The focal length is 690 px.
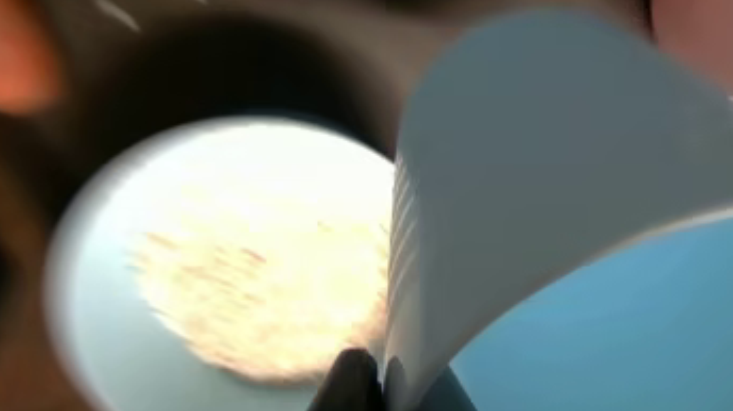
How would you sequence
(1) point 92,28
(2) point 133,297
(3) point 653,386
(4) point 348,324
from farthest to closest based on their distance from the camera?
(4) point 348,324 → (2) point 133,297 → (1) point 92,28 → (3) point 653,386

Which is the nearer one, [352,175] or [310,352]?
[352,175]

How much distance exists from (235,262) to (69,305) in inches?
2.22

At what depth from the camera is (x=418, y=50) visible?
0.729ft

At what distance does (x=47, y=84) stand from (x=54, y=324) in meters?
0.096

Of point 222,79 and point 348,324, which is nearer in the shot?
point 222,79

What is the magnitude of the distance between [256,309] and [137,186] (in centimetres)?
6.3

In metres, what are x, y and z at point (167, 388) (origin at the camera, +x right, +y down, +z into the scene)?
(-0.066, 0.061, 0.240)

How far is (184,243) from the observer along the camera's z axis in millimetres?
243

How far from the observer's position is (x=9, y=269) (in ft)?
0.820

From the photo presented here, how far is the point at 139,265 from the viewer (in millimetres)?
241

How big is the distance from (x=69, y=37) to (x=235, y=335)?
0.117 metres

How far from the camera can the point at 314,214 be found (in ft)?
0.790

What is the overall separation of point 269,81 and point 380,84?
0.036m

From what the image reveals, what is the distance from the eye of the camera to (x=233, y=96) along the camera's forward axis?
0.226 m

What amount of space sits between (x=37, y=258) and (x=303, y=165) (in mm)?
101

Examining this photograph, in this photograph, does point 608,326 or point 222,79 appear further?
point 222,79

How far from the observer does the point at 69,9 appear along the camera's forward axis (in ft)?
0.699

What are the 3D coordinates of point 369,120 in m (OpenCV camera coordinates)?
(0.001, -0.029, 0.231)

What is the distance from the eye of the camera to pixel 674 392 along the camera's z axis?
0.430 feet

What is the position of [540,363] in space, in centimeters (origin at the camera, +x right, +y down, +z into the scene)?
(3.5, 3.2, 14.3)

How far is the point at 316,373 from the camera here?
26.5 cm

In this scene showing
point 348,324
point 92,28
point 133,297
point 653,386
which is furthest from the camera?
point 348,324
